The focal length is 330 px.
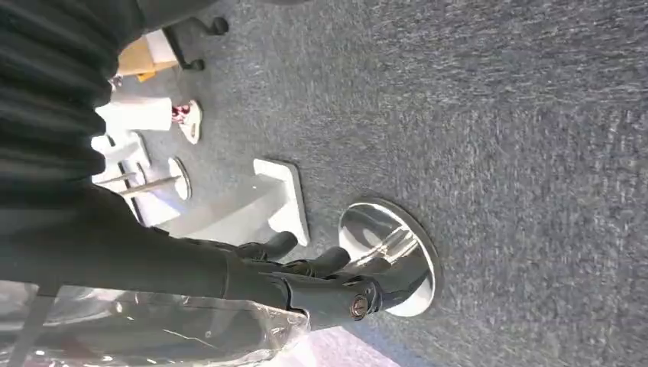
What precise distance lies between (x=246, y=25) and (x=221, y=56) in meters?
0.20

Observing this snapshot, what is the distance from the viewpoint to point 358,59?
0.68 meters

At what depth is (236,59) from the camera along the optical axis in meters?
1.01

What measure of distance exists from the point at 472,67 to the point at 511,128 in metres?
0.11

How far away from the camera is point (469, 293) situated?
2.169ft

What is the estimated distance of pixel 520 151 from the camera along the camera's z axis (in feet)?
1.66

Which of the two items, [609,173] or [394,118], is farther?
[394,118]

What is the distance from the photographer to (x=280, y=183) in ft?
3.32

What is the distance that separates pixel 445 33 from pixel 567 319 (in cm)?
50.8

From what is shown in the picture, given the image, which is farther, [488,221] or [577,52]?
[488,221]

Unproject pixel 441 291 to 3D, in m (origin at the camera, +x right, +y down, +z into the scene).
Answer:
(0.252, 0.229, 0.712)

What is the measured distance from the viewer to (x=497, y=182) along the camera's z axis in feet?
1.79

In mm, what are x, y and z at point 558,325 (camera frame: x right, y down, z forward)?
(392, 234, 548)

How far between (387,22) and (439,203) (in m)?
0.35

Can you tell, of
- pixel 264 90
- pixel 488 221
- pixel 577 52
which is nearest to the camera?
pixel 577 52

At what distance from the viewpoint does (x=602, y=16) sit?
1.283ft

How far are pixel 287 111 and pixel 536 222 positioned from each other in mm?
636

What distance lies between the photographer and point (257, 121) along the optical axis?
1033 mm

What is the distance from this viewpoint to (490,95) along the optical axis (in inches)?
20.08

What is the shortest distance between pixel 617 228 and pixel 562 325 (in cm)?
19.8

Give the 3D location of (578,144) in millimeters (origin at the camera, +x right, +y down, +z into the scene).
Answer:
(348, -56, 448)

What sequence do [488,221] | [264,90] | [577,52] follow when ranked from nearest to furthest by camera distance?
[577,52] < [488,221] < [264,90]
